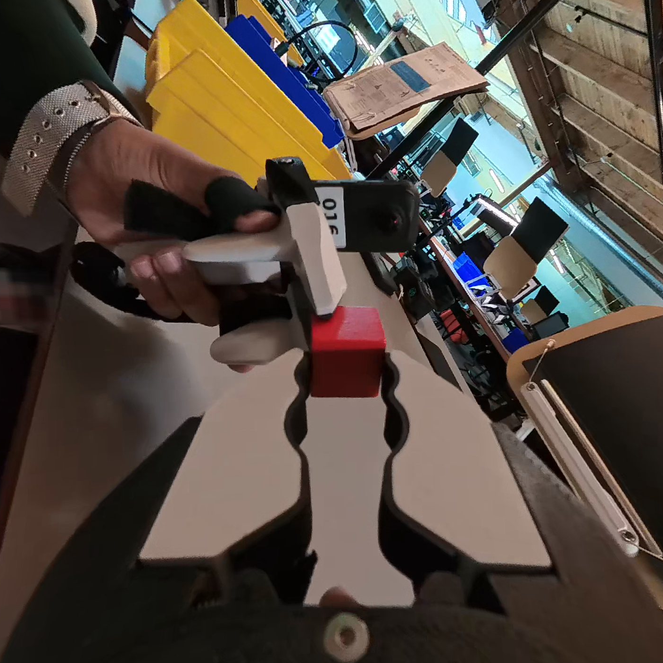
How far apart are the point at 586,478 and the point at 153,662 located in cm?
46.8

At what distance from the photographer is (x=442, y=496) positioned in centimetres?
7.1

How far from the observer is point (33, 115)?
0.21 metres

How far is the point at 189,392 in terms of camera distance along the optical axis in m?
0.26

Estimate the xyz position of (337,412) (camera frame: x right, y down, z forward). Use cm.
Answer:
(0.7, 8.6, 37.2)

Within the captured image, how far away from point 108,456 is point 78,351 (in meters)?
0.07

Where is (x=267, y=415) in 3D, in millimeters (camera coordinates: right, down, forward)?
(-16, 22, 95)

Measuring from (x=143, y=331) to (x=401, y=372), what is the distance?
0.21 m

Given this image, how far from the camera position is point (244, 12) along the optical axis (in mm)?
1291

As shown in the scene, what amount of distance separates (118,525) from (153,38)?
0.63 meters

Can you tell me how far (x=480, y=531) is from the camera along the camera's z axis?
6.4cm

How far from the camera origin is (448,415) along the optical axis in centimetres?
9.4

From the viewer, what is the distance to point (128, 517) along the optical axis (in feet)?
0.22

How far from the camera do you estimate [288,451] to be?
0.08 m

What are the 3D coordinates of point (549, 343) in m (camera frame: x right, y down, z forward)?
(0.304, 0.022, 0.516)

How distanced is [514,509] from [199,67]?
48.1cm

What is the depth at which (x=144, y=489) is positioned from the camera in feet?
0.24
